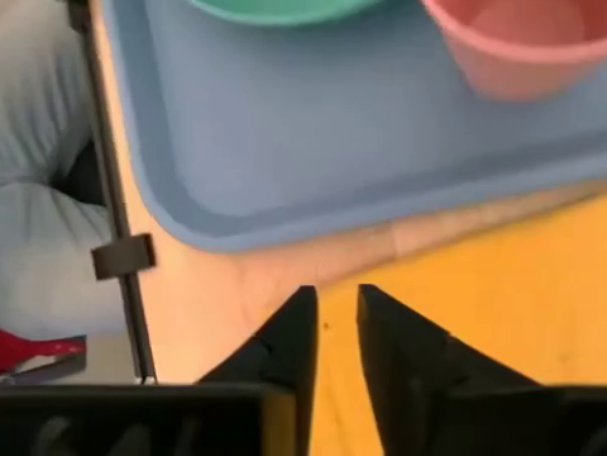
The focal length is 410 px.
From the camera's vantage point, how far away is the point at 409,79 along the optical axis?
0.214 meters

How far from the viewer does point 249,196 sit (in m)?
0.251

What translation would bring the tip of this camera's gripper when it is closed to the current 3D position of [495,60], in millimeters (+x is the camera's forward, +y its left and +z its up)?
(5, -45, 66)

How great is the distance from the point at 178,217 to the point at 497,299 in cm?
18.1

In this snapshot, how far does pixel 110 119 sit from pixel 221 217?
12.1 cm

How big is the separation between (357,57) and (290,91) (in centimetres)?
4.2

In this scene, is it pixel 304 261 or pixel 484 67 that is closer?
pixel 484 67

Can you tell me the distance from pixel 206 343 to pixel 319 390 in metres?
0.087

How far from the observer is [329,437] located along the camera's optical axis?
0.227 meters

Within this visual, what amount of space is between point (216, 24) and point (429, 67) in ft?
0.444

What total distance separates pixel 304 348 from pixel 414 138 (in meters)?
0.170

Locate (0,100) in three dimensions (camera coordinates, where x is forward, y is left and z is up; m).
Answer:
(0.395, 0.300, 0.126)

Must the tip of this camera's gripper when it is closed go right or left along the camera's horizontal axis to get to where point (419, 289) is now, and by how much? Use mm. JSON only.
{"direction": "right", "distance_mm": 51}

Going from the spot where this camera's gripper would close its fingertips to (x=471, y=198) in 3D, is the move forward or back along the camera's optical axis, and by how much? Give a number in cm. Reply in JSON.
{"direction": "forward", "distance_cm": 7.6}

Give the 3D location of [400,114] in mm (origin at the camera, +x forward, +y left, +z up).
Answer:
(216, -51, 60)

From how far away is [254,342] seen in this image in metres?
0.072

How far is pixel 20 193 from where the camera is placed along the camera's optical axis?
406mm

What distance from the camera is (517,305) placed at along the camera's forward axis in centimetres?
19.3

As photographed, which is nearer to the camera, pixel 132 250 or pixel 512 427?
pixel 512 427

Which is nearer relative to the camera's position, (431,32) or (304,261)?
(431,32)

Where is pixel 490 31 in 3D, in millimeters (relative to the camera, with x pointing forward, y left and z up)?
(199, -91, 95)

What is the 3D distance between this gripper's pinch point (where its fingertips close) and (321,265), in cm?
13.0

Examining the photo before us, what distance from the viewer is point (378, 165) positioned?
0.727 feet

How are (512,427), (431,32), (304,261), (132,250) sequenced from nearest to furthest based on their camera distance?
(512,427) → (431,32) → (304,261) → (132,250)

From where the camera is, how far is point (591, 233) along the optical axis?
0.181 metres

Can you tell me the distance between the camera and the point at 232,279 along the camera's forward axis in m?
0.261

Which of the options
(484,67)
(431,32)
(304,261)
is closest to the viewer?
(484,67)
